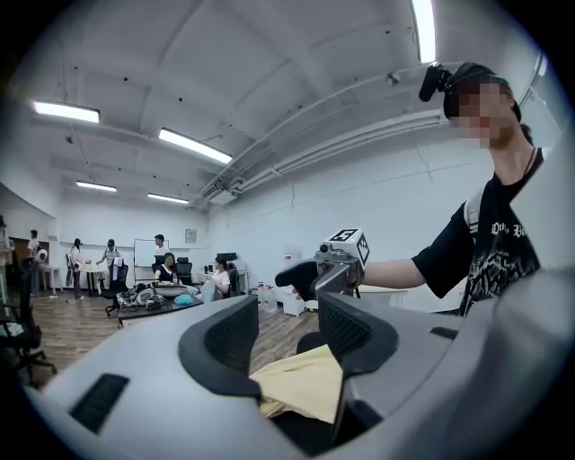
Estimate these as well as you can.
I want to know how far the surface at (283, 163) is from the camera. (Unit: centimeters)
225.9 cm
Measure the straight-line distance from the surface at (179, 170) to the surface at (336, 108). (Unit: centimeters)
397.1 cm
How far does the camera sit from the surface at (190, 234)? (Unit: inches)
178.2 in
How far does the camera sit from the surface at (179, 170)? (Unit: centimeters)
291.6 cm
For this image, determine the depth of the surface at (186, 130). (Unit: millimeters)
1957 mm
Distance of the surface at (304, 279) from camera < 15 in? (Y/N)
Y
